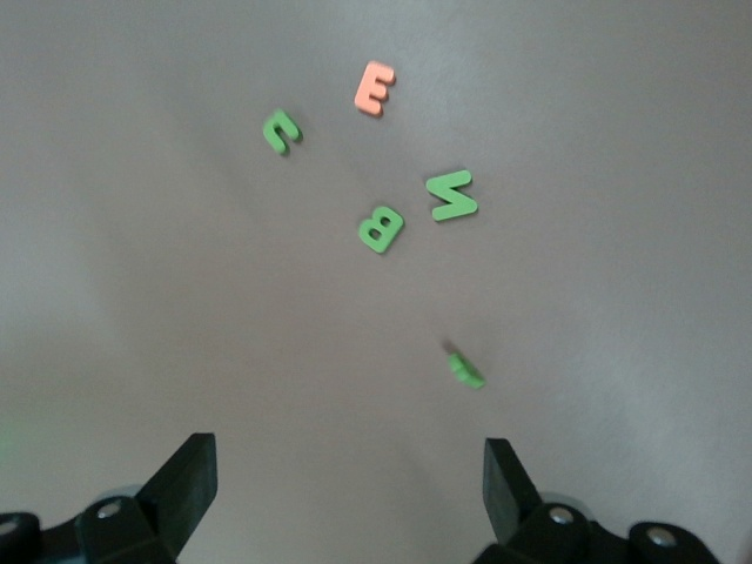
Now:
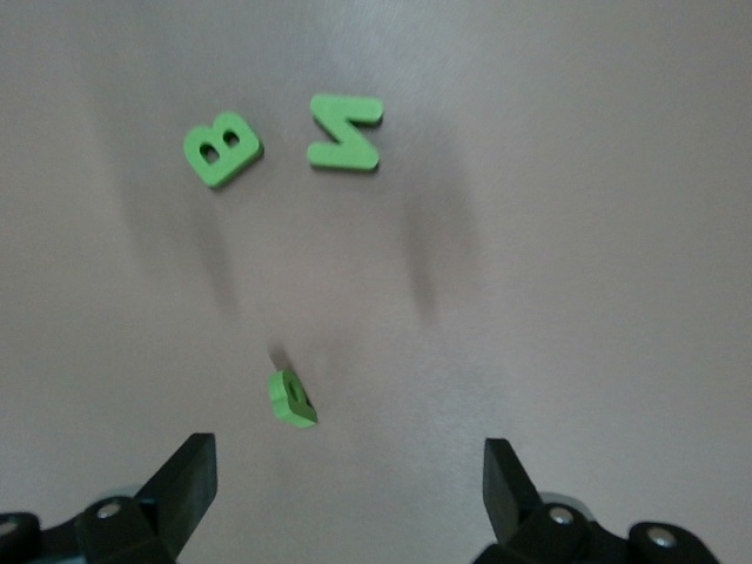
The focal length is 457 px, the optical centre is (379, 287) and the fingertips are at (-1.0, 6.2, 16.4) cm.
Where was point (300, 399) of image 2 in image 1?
[471, 369]
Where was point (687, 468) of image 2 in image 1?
out of view
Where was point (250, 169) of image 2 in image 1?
[400, 235]
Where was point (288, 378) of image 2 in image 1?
[460, 357]
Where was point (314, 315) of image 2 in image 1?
[463, 312]
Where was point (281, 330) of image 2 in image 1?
[445, 328]
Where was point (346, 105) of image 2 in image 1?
[447, 180]
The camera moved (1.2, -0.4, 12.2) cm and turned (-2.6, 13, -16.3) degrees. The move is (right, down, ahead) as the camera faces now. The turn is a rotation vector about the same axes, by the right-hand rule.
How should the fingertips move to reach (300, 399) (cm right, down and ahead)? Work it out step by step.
In image 1: (471, 369)
Lens distortion: small
Without the rotation = (471, 369) rotated by (2.6, -13, 16.3) degrees = (344, 354)
Disparity in y = 354 − 399 = -45 px
Pixels from centre = 354 − 287 = 67 px
Depth = (focal length × move down − pixels from centre × move ahead) ÷ disparity = (457 × (-0.4) − 67 × 12.2) ÷ (-45) = (-182.8 − 817.4) ÷ (-45) = -1000.2 ÷ (-45) = 22.2 cm
Right of the camera = (x − centre x) × depth ÷ focal length = (300 − 379) × 22.2 ÷ 457 = -3.8 cm
Down from the camera = (y − centre y) × depth ÷ focal length = (399 − 287) × 22.2 ÷ 457 = 5.4 cm
From the fingertips = (right, down, depth) − fingertips = (-3.8, 5.4, 22.2) − (-1.0, 6.2, 16.4) = (-2.8, -0.8, 5.8) cm
Between the fingers? no
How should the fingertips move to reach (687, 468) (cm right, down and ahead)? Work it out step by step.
In image 1: out of view, so can't triangulate
Depth ≈ 23.2 cm
Right of the camera ≈ 15.8 cm
Down from the camera ≈ 9.3 cm
From the fingertips = (right, down, depth) − fingertips = (15.8, 9.3, 23.2) − (-1.0, 6.2, 16.4) = (16.8, 3.1, 6.8) cm
Between the fingers? no
